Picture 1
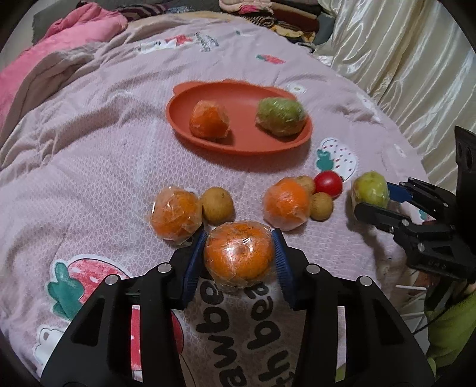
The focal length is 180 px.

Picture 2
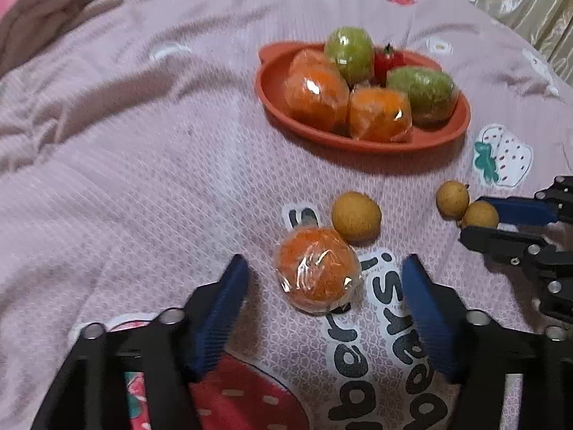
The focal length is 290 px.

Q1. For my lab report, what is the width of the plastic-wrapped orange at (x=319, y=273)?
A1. Just about 3.5 centimeters.

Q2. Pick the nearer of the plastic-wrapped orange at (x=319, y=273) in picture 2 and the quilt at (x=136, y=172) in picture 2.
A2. The plastic-wrapped orange, I think.

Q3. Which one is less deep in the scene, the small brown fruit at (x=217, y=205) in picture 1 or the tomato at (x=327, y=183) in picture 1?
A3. It's the small brown fruit.

